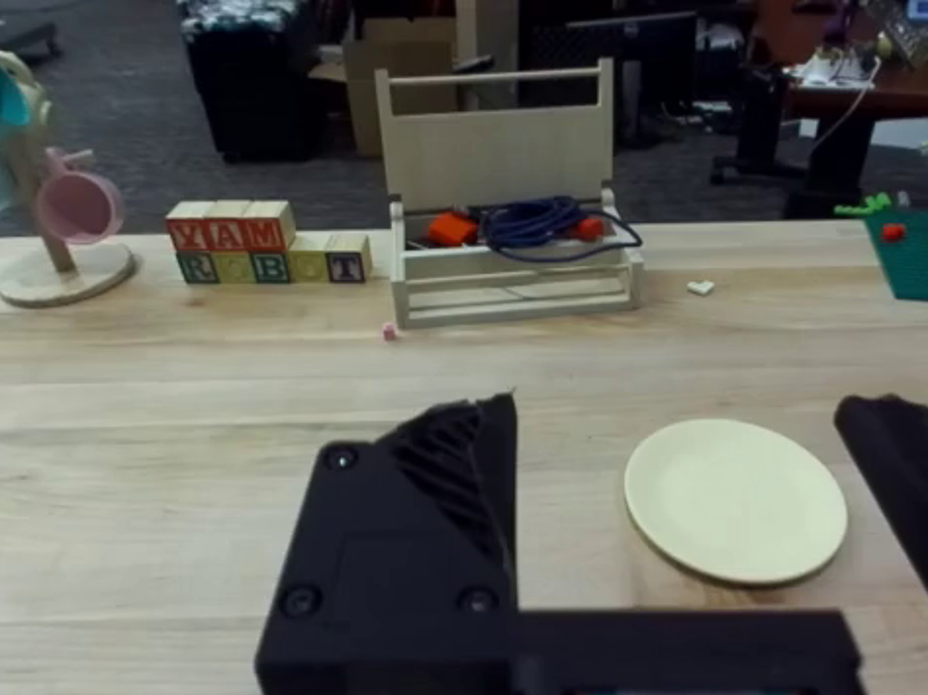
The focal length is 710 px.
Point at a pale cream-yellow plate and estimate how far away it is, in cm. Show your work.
Location: (739, 509)
Opposite edges: (629, 466), (843, 537)
Span in the image = √((843 − 629)² + (537 − 466)²) = 225 px
Physical span ≈ 11.4 cm
Depth = focal length × physical span / span in the image = 710 × 11.4 / 225 = 36.0 cm
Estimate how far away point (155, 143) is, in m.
3.434
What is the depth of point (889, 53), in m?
1.437
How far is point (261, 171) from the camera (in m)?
3.131
